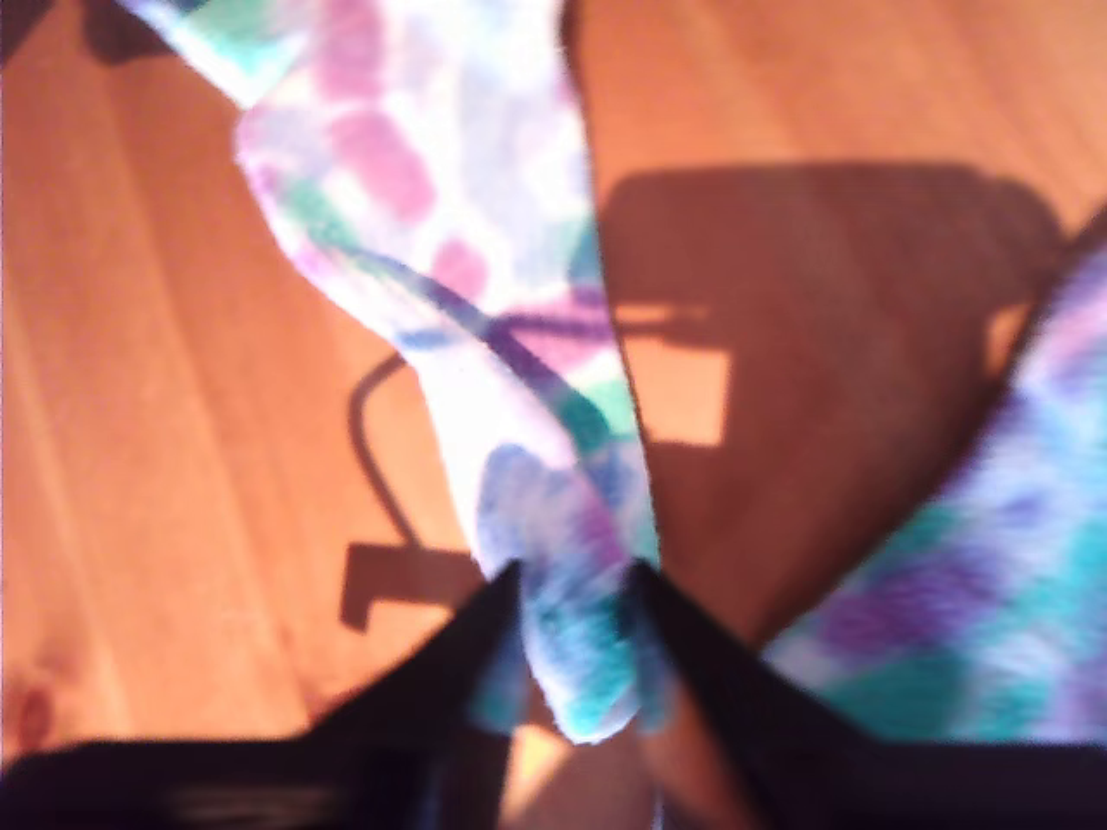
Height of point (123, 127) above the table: 0.0 centimeters.
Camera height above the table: 16.7 centimeters.
